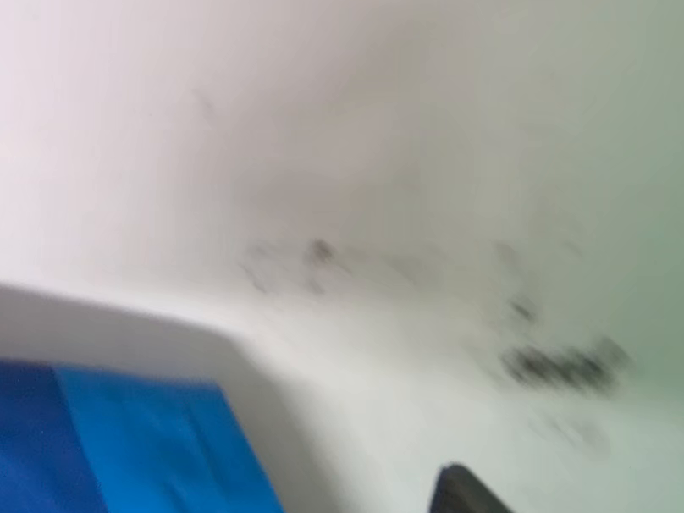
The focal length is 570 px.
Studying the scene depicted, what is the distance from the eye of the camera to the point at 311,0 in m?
0.169

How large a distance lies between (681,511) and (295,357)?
0.090 metres

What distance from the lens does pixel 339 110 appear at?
6.53 inches

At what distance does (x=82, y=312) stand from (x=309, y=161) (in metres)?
0.079

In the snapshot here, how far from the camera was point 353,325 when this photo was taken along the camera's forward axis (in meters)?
0.161

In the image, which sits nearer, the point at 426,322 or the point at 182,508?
the point at 182,508

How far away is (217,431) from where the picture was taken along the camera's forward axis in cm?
14.1

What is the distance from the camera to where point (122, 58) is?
166mm

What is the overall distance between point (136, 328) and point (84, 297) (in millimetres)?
19

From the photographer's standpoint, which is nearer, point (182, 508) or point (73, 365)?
point (182, 508)

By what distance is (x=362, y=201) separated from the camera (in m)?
0.164

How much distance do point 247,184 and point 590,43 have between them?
0.099 meters

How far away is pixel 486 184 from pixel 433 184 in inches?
0.52

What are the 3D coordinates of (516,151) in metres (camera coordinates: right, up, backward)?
(0.044, 0.027, -0.166)

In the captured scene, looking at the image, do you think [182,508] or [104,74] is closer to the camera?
[182,508]

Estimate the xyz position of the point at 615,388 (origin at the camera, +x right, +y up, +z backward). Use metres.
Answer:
(0.062, -0.028, -0.162)

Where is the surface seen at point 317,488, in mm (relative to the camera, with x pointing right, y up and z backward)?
(-8, -55, -158)

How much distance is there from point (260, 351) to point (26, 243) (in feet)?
0.258

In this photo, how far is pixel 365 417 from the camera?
0.160 metres

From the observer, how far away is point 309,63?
0.548 feet

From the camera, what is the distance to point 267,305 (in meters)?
0.161
